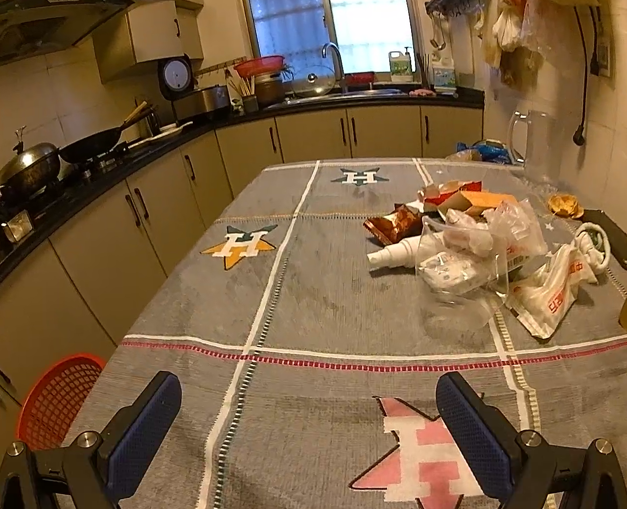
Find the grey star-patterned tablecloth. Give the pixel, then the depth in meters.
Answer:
(312, 303), 0.272 meters

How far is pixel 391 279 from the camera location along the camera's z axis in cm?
28.8

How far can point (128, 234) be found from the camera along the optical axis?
37.06 inches

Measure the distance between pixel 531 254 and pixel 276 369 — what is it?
0.245 meters

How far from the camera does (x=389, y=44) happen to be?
5.373 ft

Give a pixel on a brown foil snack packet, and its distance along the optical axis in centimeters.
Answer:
(389, 228), 33.2 centimeters

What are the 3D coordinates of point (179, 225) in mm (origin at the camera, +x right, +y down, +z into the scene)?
(-599, -140, 1260)

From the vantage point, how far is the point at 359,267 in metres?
0.312

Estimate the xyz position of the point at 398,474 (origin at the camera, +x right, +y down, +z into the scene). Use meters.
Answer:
(0.050, 0.125, 0.134)

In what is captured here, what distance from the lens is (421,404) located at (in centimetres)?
17.2

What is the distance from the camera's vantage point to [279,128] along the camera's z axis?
1.492m

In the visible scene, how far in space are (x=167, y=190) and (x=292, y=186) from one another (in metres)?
0.874

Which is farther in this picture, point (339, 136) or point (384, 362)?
point (339, 136)

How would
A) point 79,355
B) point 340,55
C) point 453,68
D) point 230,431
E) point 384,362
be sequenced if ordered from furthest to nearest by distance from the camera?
point 340,55
point 453,68
point 79,355
point 384,362
point 230,431

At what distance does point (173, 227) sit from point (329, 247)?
1.068 metres

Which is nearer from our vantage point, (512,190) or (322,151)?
(512,190)

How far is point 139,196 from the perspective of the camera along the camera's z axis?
999 millimetres

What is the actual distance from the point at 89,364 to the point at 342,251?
0.391 metres

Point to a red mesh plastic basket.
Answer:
(55,396)

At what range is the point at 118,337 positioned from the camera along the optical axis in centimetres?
85.1

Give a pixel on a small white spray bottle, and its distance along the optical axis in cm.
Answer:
(392, 254), 28.7 cm
